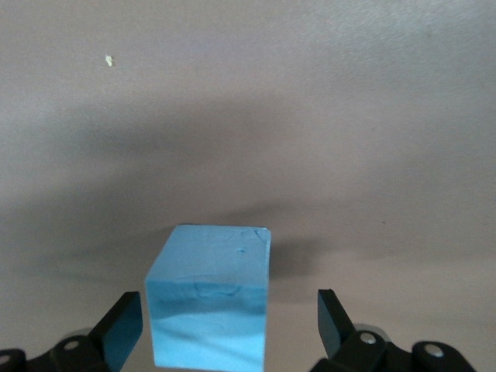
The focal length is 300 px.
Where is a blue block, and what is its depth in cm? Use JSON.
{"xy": [207, 279], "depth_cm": 14.2}
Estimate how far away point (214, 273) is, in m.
0.147
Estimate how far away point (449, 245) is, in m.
0.202
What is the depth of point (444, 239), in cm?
20.1
